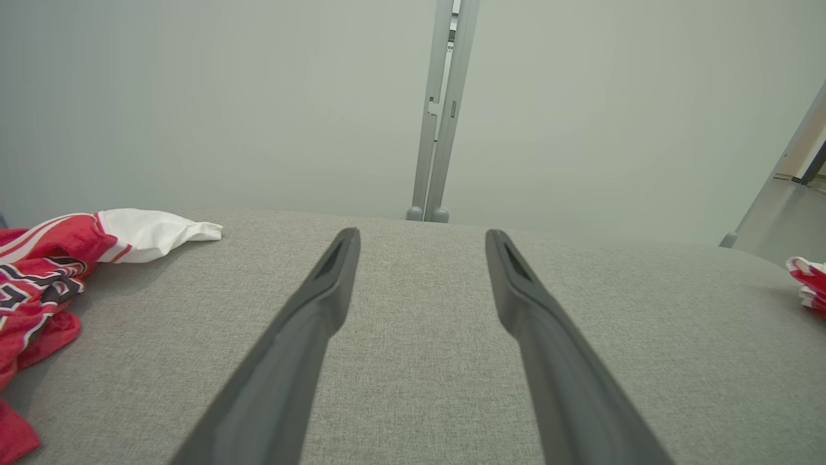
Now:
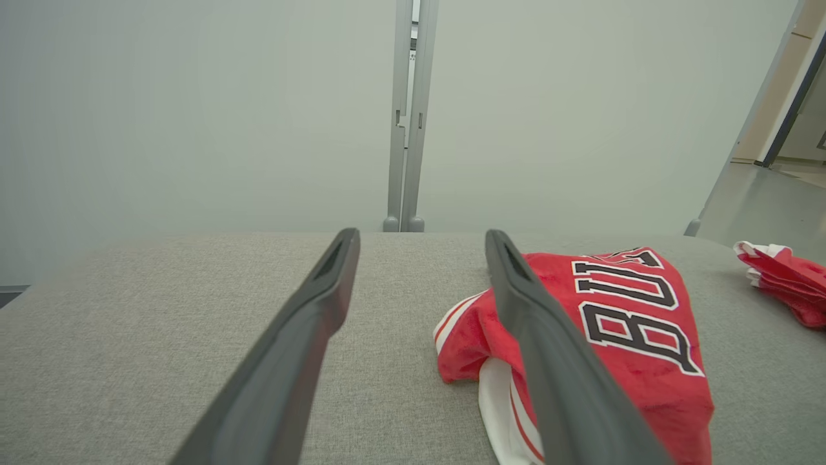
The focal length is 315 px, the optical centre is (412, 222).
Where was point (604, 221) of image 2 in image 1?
[636, 227]
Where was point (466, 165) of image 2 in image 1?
[497, 159]
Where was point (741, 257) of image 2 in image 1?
[793, 274]
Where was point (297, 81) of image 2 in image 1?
[331, 62]
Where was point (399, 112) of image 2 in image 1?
[432, 99]
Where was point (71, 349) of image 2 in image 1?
[95, 314]
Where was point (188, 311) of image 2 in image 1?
[215, 285]
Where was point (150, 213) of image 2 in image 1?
[177, 187]
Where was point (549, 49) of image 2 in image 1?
[595, 42]
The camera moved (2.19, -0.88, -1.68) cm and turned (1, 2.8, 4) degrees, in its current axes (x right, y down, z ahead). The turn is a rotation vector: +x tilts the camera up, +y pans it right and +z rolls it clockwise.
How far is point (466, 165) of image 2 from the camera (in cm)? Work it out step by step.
Same point in image 1: (497, 159)
Lens distortion: small
Corrected for the turn = (497, 159) rotated by (-1, -2.8, -4) degrees = (476, 160)
Shift in x = 476 - 466 = 10 px
Pixels from centre = 476 - 412 = 64 px
Depth = (focal length · move right - pixels from centre · move ahead) / shift = (315 · 2.19 - 64 · (-1.68)) / 10 = (689.85 - (-107.52)) / 10 = 797.37 / 10 = 79.7 cm
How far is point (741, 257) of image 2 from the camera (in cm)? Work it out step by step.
Same point in image 1: (793, 274)
Lens distortion: too large to triangulate
Estimated depth ≈ 42.0 cm
